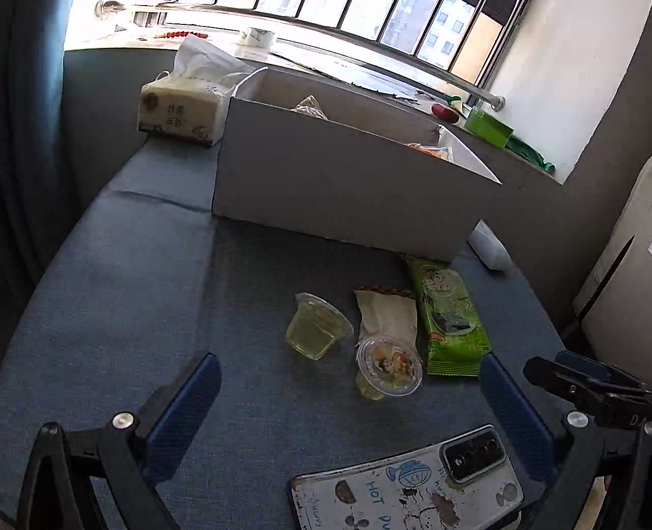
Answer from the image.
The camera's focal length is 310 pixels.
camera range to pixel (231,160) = 25.9 centimeters.
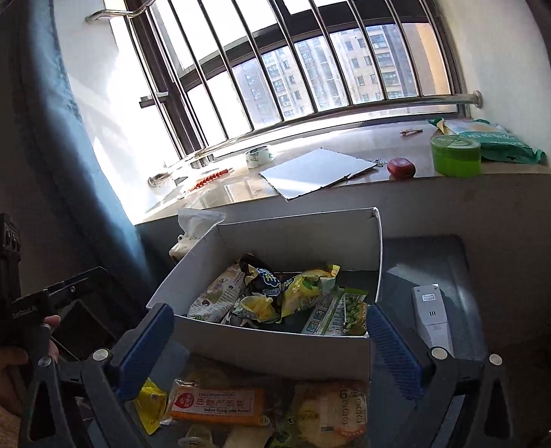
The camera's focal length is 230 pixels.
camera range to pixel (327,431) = 15.3 centimeters.
